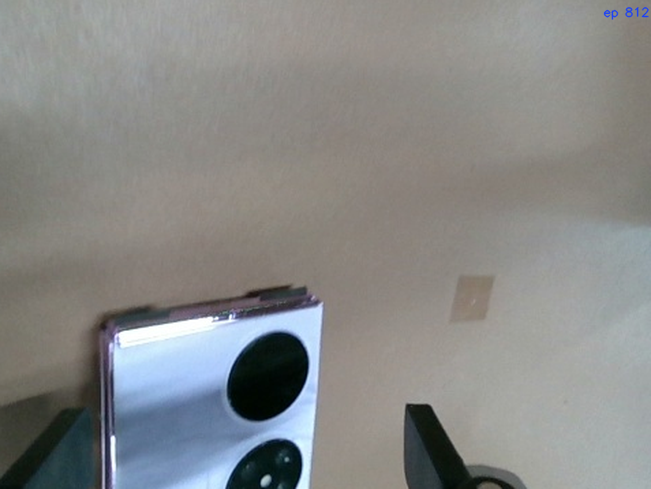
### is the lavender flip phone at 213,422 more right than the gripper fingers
no

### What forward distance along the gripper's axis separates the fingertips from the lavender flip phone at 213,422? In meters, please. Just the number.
0.009

